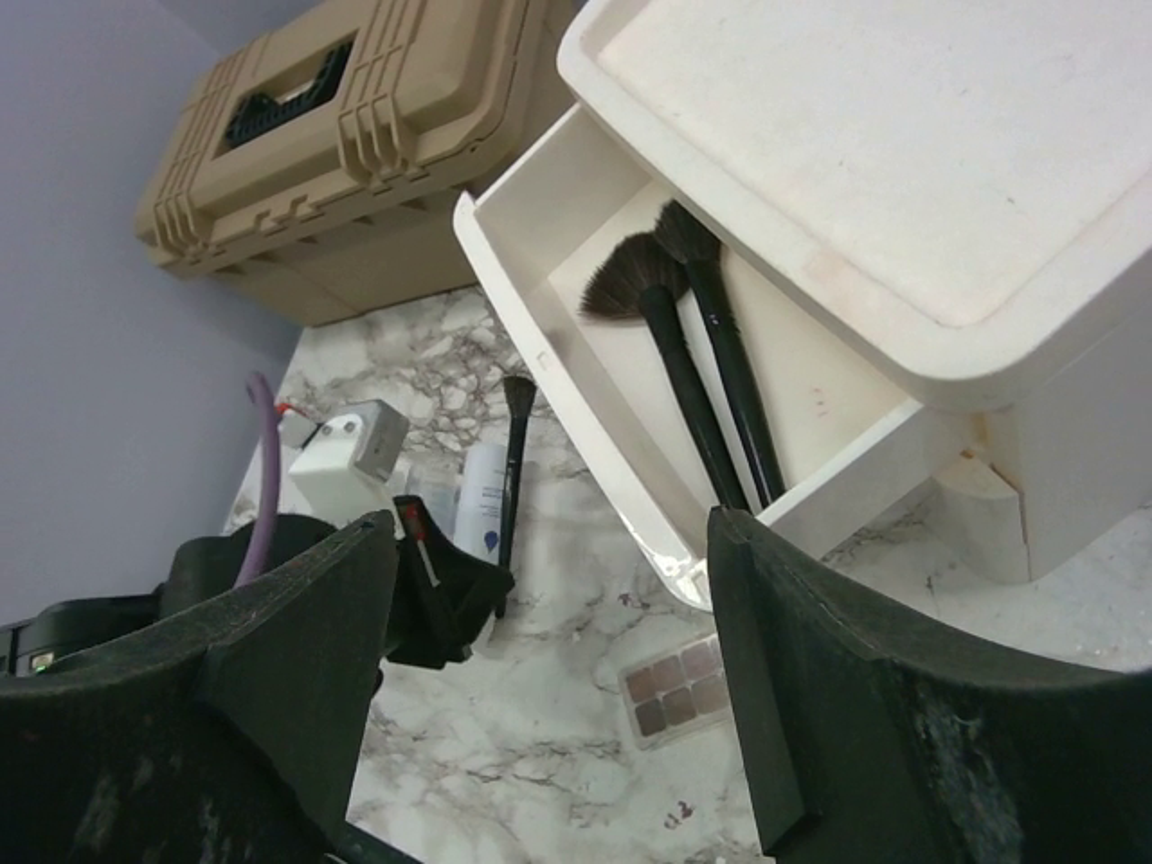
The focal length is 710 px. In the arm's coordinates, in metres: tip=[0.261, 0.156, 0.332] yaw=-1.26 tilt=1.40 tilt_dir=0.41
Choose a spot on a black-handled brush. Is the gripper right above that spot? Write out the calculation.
Black-handled brush: pixel (638, 283)
Spot straight below the gripper: (869, 708)
Error right in the picture ~ -0.040 m
Error up in the picture ~ 0.187 m
Picture right, in the arm's axes = (cos(yaw), sin(yaw)) = (cos(-1.26), sin(-1.26)) = (0.306, -0.952)
Picture up, in the arm's axes = (-sin(yaw), cos(yaw)) = (0.952, 0.306)
Move = error right * picture right + error up * picture up = -0.040 * (0.306, -0.952) + 0.187 * (0.952, 0.306) = (0.166, 0.095) m
New position = tip + move = (0.261, 0.156) + (0.166, 0.095) = (0.427, 0.251) m
Distance to move = sqrt(0.166**2 + 0.095**2) = 0.191 m
Lined up (within 0.02 m)? 0.191 >= 0.02, so no
